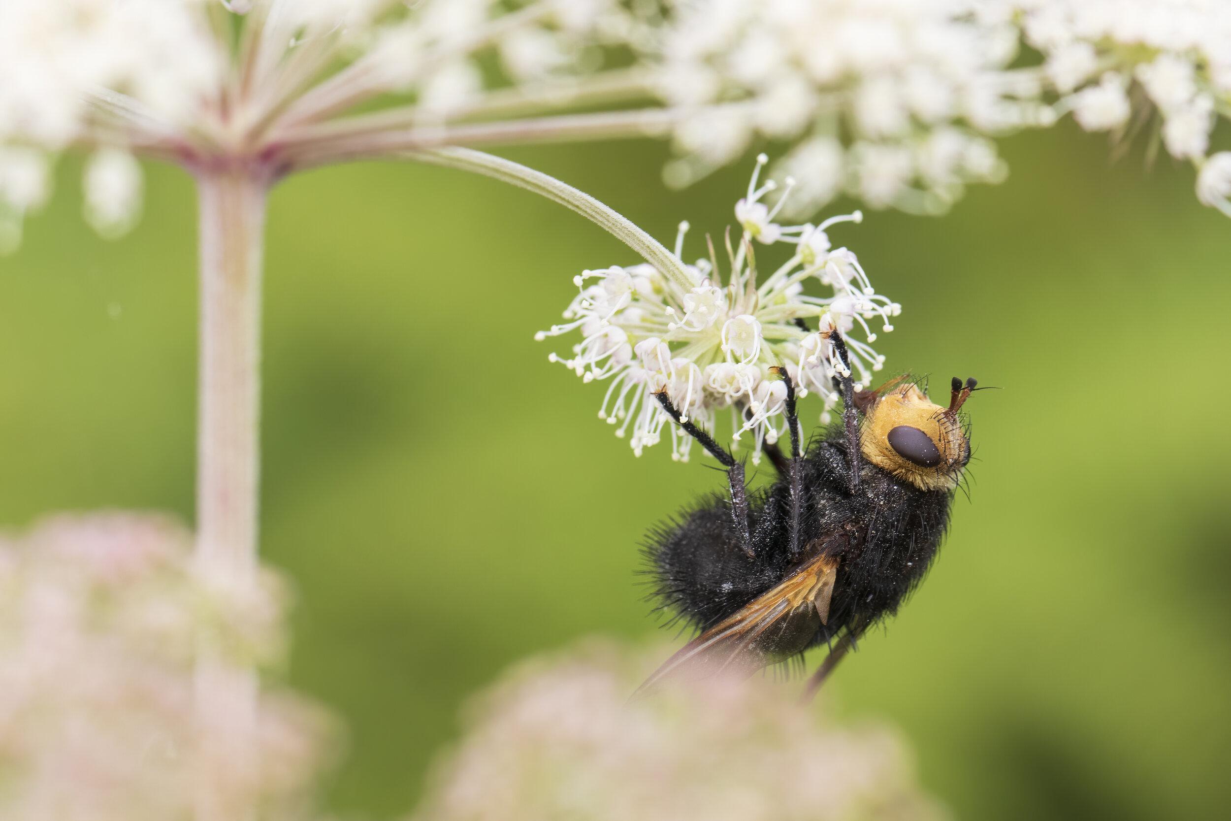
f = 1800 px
### is the thick plant stem at (230, 371) further away than 6 centimetres from cam
Answer yes or no.
Yes.

### is the spot at (232, 687) further away than 4 centimetres from cam
Answer yes or no.
Yes.

### is the white flower cluster at (725, 329) further away than 10 centimetres from cam
Answer yes or no.
No.

### is the black fly at (813, 531) further away than 20 centimetres from cam
Answer yes or no.
No.

